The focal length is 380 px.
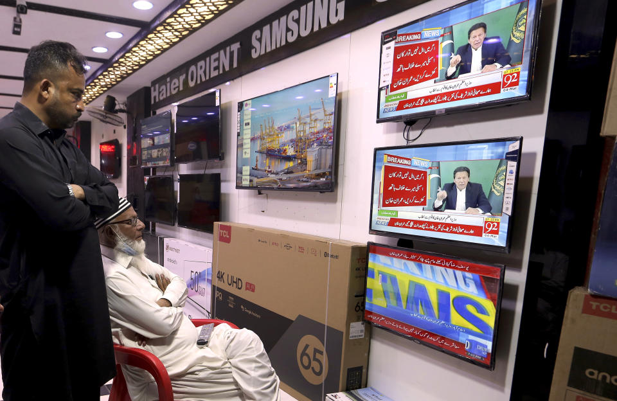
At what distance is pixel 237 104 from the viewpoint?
347cm

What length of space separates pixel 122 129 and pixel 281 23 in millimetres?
4673

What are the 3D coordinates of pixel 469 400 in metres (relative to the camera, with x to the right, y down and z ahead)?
(0.74, 0.92, 1.75)

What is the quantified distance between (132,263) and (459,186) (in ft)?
5.28

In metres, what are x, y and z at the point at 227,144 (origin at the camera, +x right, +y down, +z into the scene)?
(-0.79, -0.55, 3.70)

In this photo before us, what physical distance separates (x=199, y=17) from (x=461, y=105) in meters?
2.34

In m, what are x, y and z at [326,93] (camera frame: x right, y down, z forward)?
(0.11, -0.68, 2.42)

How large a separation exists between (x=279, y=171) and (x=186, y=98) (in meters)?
2.25

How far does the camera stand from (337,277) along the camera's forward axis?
7.11 ft

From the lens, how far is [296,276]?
2.46 metres

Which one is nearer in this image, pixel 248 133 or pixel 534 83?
pixel 534 83

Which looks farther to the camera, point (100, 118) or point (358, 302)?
point (100, 118)

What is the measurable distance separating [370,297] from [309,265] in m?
0.47

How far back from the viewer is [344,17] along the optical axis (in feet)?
7.90

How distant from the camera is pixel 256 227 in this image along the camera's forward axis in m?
2.94

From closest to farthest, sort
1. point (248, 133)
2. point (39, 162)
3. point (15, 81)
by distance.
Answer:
point (39, 162)
point (248, 133)
point (15, 81)

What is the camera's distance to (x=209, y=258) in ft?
11.8

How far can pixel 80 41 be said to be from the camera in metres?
3.81

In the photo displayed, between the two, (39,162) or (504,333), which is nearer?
(39,162)

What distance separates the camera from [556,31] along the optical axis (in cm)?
147

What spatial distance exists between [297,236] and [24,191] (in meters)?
1.54

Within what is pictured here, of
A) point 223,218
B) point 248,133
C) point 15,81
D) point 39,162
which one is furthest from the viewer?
point 15,81

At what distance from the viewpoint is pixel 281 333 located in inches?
101
